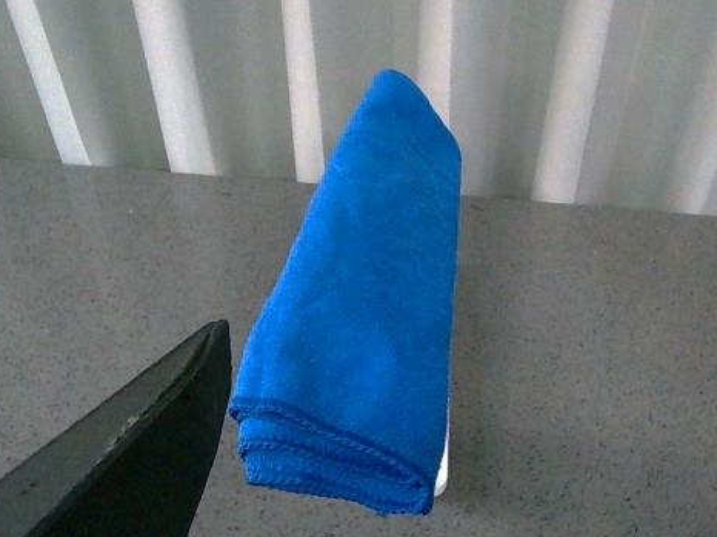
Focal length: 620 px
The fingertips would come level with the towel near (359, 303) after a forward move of 17 centimeters.
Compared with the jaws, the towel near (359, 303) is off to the left.
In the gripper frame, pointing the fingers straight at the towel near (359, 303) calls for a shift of 4 centimeters to the left and 12 centimeters down.
